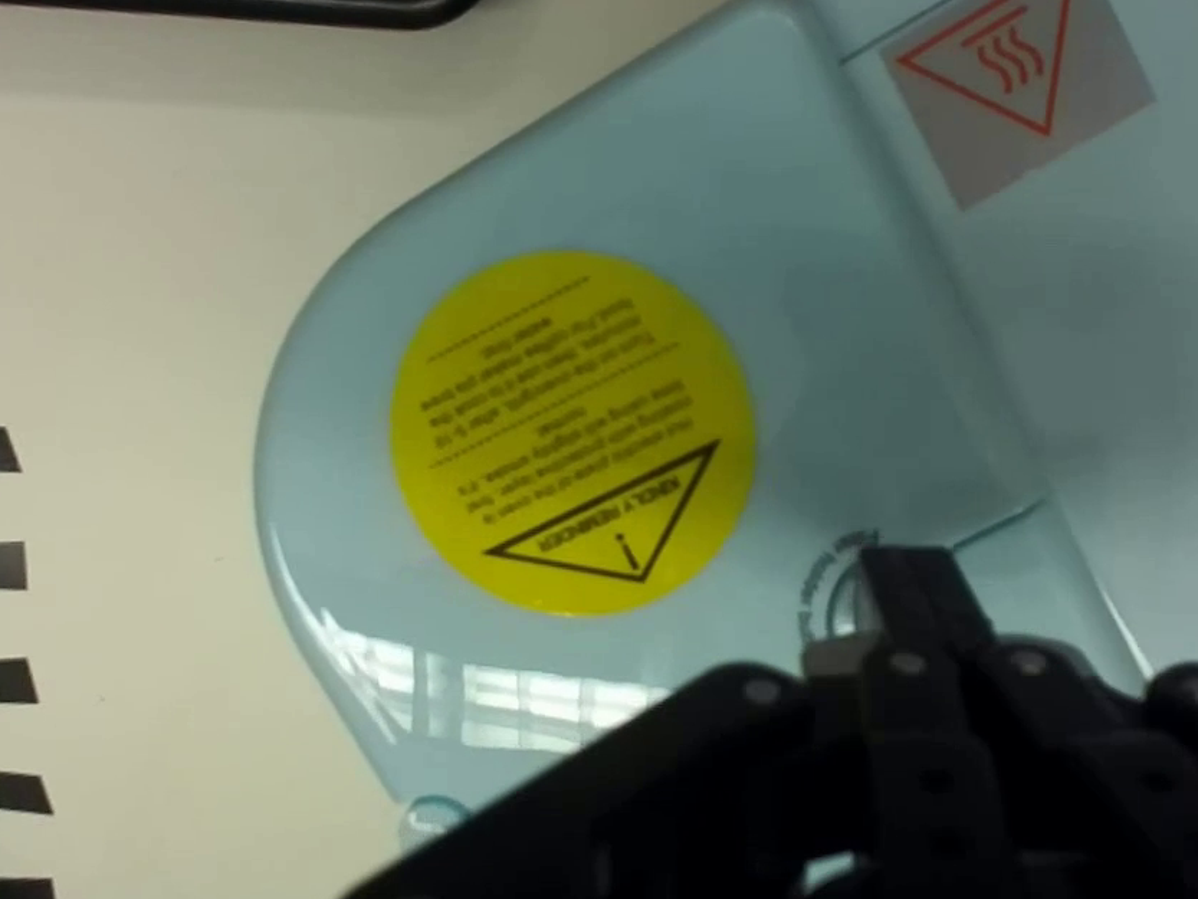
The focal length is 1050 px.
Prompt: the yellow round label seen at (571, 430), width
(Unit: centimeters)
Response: 6.4 cm.

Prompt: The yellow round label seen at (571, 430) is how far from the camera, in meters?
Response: 0.181 m.

